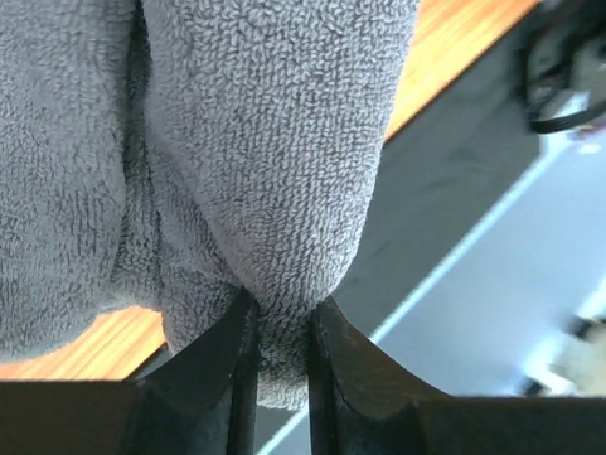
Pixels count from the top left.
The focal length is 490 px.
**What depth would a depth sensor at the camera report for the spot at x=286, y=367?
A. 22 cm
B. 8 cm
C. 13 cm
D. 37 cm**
C

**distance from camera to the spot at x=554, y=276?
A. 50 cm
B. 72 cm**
A

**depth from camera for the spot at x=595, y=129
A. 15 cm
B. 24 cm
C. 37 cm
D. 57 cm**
C

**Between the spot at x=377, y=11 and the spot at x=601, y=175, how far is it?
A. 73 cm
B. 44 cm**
B

